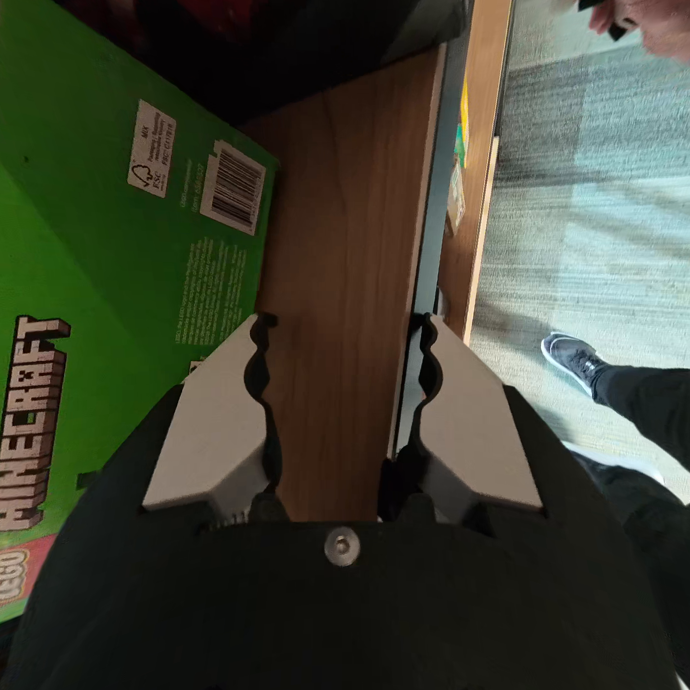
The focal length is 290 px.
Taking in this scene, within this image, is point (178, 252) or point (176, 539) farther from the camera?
point (178, 252)

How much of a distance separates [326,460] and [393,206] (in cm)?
11.8

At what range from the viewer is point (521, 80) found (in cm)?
112.3

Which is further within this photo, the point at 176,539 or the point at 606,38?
the point at 606,38

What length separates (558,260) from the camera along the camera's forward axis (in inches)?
42.21

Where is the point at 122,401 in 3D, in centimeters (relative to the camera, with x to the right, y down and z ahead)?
(-8.4, 2.1, 10.9)

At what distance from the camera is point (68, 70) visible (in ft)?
0.280

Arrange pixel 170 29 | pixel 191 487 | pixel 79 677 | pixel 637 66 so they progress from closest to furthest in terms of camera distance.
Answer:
pixel 79 677 < pixel 191 487 < pixel 170 29 < pixel 637 66

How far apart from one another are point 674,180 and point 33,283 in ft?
5.053

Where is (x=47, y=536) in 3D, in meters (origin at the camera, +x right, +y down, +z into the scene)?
(-0.100, 0.064, 0.097)

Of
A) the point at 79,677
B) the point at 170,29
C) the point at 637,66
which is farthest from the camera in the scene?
the point at 637,66

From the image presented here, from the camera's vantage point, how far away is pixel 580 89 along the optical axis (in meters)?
1.047

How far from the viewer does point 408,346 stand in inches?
5.06

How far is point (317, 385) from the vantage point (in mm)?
138

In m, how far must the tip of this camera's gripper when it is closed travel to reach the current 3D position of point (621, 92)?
1.539

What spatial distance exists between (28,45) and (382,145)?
0.113 metres

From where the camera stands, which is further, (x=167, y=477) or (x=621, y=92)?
(x=621, y=92)

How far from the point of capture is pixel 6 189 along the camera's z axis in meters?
0.080

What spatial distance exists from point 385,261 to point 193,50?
116 millimetres

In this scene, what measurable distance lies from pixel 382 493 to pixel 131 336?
118 millimetres

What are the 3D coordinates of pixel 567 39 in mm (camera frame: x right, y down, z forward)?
(820, -1122, 1064)

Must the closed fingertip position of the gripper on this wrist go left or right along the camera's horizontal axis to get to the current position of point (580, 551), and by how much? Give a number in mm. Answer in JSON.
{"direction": "right", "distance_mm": 42}

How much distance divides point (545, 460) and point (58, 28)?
0.571ft

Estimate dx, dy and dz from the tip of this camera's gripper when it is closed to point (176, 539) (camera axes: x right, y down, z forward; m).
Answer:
(-0.031, 0.051, -0.098)

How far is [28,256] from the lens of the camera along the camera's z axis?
0.085m

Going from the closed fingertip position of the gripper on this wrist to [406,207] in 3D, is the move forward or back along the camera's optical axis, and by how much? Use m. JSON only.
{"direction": "back", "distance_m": 0.030}

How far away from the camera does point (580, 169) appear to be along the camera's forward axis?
1046mm
